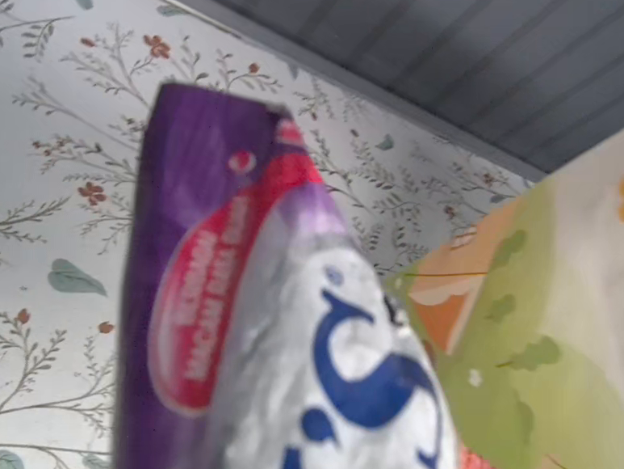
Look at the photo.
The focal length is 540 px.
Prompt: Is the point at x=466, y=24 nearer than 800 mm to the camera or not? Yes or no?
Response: yes

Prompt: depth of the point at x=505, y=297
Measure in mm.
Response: 270 mm

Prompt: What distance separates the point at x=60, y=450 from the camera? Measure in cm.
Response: 27.7 cm

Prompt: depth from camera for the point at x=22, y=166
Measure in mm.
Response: 327 mm

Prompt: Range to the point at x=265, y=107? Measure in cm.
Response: 7.9 cm

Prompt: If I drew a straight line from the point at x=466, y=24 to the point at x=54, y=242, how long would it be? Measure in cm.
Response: 40.1 cm

